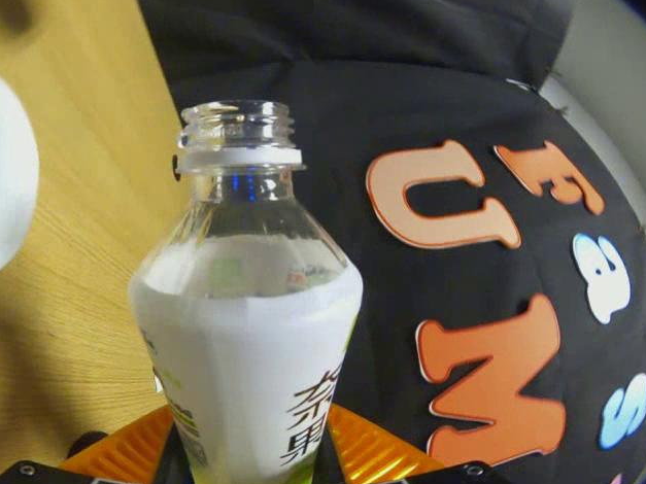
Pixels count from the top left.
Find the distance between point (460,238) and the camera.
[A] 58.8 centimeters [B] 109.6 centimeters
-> A
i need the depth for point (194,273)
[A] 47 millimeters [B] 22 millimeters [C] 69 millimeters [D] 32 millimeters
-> C
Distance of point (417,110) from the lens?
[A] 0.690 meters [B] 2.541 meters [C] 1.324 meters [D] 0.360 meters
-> A
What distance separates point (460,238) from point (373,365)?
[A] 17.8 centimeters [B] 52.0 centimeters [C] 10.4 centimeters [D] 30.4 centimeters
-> D
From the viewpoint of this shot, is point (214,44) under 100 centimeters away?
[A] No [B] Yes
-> B
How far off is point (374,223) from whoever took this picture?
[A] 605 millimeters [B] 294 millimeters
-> A
